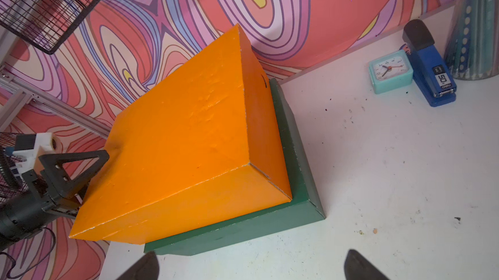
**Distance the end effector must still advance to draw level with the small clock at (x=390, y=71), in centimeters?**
Close to 34.4 cm.

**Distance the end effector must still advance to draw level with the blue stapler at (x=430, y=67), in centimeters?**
Close to 29.4 cm.

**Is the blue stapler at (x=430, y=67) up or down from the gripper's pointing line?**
The gripper should go up.

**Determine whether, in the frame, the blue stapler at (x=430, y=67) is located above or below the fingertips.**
In the frame, the blue stapler at (x=430, y=67) is above the fingertips.

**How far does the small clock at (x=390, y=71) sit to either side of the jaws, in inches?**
10.5 in to the right, approximately.

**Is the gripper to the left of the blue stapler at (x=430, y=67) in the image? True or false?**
true

